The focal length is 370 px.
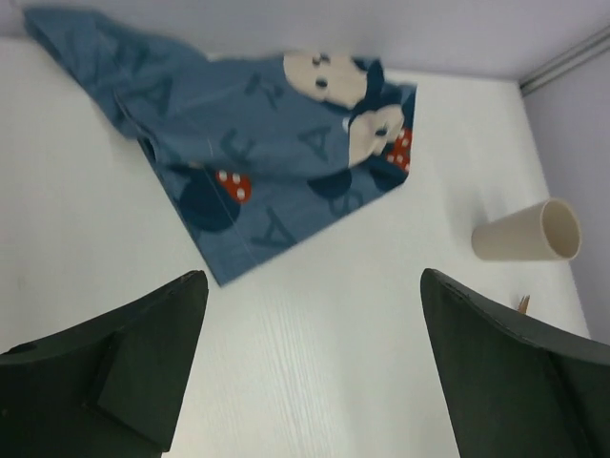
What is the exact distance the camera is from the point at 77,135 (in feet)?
1.28

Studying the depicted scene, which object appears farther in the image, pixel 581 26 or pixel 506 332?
pixel 581 26

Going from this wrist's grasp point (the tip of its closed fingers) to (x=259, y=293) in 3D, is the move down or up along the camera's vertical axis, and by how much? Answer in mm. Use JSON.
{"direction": "down", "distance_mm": 56}

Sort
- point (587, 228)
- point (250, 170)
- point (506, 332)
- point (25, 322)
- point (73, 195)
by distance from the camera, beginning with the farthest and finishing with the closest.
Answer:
point (587, 228)
point (250, 170)
point (73, 195)
point (25, 322)
point (506, 332)

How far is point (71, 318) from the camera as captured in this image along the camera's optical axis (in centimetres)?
35.7

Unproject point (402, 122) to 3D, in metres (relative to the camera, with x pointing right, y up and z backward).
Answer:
(0.137, 0.158, -0.549)

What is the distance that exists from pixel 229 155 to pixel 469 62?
50.0cm

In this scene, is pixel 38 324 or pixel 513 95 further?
pixel 513 95

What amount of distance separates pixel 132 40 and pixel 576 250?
63.1cm

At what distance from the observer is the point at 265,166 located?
0.44 m

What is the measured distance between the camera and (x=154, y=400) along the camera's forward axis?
4.04 inches

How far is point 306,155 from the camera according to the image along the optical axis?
1.521 ft

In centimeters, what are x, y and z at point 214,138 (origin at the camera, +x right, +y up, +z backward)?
(-10.0, 9.5, -39.1)

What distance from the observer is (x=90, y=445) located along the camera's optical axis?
2.98 inches

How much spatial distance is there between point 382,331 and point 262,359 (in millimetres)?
171

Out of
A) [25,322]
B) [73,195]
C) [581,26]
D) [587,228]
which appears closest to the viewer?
[25,322]

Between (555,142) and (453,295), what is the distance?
81.3 cm

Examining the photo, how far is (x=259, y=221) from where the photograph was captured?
17.97 inches

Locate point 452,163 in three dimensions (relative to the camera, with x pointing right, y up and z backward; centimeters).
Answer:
(24.1, 11.2, -63.0)

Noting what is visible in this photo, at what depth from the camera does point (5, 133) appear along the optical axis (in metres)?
0.36

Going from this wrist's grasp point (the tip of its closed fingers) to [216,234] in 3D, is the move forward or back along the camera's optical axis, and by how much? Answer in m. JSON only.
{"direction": "forward", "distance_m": 0.282}

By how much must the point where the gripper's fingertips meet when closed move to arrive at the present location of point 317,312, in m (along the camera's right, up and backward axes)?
(0.009, -0.084, -0.317)

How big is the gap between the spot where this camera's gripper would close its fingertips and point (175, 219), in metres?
0.31

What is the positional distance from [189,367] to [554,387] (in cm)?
10.9

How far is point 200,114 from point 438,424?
0.51 metres

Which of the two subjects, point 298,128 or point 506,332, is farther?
point 298,128

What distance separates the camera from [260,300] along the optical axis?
43.8 centimetres
